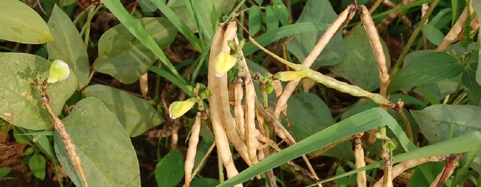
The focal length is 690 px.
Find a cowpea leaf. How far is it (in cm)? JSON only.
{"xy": [67, 45], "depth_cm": 78.8}
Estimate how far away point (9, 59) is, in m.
0.711
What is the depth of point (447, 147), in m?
0.609
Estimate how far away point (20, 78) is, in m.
0.715
